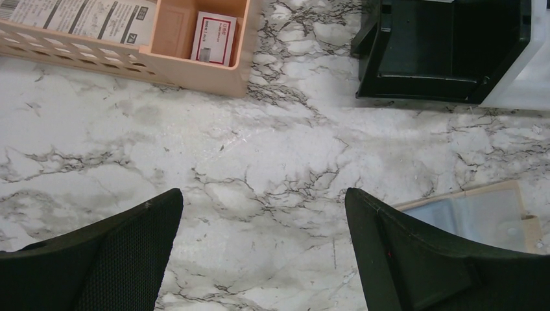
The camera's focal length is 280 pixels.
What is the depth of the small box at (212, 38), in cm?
25.9
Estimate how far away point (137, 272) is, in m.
0.100
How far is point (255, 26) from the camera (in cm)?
26.5
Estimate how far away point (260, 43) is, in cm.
28.7
